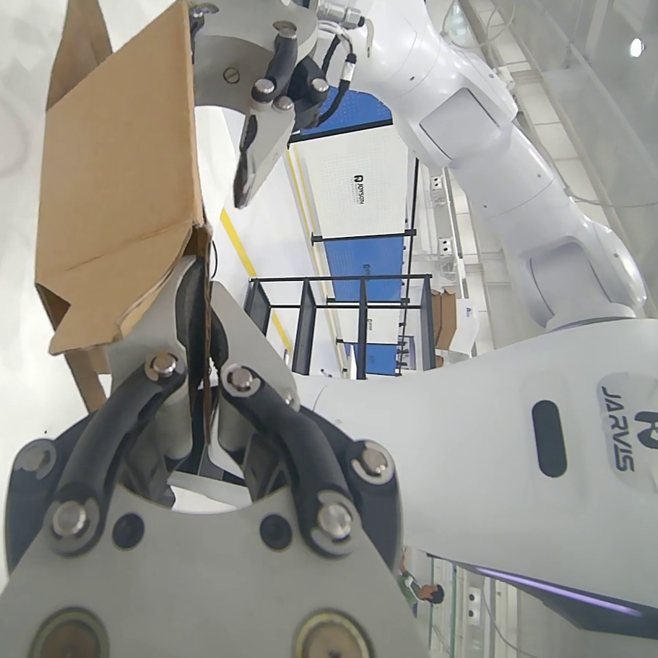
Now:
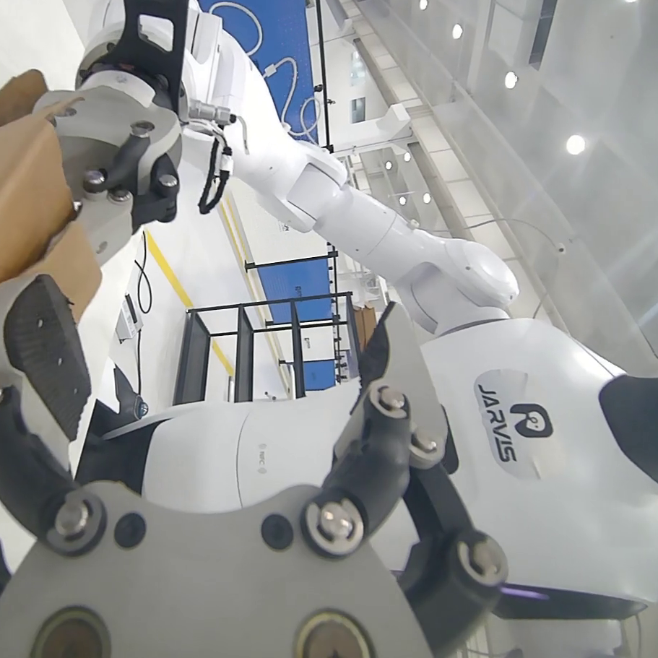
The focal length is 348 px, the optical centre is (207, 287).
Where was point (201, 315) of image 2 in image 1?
[264, 285]
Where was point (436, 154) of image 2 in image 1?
[542, 127]
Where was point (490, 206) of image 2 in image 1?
[598, 191]
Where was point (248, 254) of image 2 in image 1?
[316, 227]
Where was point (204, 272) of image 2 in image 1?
[269, 242]
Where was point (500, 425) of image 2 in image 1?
[622, 431]
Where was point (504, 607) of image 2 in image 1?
[583, 617]
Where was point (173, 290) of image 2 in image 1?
[238, 258]
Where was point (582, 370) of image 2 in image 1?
out of view
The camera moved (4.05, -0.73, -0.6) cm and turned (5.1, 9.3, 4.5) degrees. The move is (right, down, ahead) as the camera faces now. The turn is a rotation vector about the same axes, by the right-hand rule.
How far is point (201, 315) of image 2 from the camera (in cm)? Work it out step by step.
Same point in image 1: (264, 285)
Lens distortion: small
Without the rotation = (264, 285) rotated by (-5.1, -9.3, -4.5) degrees = (208, 314)
Parallax in x = 208 - 201 = 7 px, too small to triangulate
Depth ≈ 264.3 cm
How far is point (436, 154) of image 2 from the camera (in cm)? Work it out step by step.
Same point in image 1: (542, 127)
Lens distortion: too large to triangulate
Depth ≈ 462.1 cm
